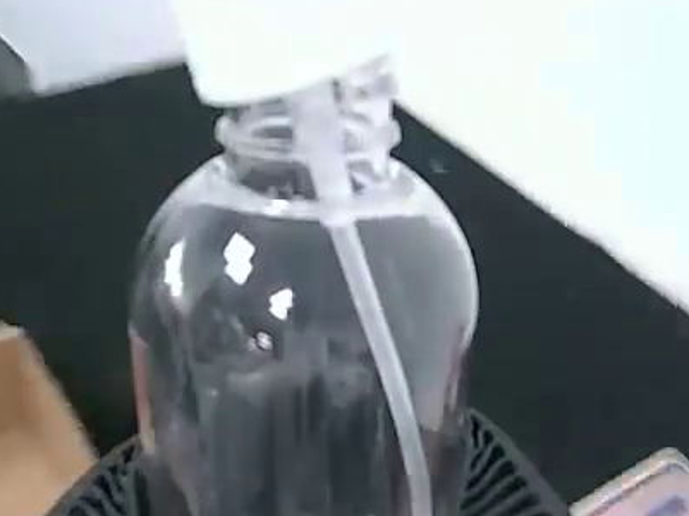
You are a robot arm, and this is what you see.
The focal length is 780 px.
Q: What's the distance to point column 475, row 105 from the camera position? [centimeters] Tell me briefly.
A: The estimated depth of point column 475, row 105 from the camera is 51.7cm.
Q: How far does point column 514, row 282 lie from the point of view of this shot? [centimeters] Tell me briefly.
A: The z-distance from the camera to point column 514, row 282 is 40.7cm.
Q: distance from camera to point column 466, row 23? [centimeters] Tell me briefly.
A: Relative to the camera, point column 466, row 23 sits at a depth of 50.5cm.
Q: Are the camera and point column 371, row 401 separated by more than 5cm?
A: Yes.
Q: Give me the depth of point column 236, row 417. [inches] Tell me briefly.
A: The camera is separated from point column 236, row 417 by 3.8in.
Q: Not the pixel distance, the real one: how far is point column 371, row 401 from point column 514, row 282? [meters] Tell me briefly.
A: The Euclidean distance from point column 371, row 401 to point column 514, row 282 measures 0.323m.
